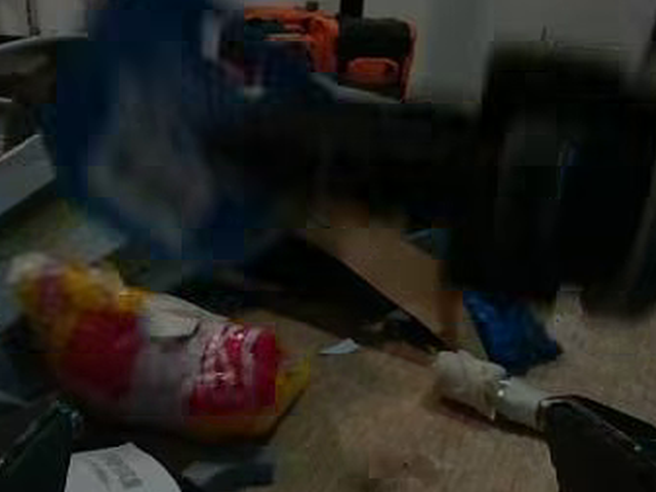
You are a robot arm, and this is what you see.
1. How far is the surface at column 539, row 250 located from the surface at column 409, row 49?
56.5 cm.
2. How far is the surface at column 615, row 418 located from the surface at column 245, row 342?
21.6 cm.
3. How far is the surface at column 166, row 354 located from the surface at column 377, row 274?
13.2 cm.
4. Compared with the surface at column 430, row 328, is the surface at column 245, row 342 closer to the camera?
Yes.
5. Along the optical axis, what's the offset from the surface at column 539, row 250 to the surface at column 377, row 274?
19.7 cm.
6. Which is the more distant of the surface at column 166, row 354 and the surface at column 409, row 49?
The surface at column 409, row 49.
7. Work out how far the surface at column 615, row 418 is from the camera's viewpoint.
9.6 cm.
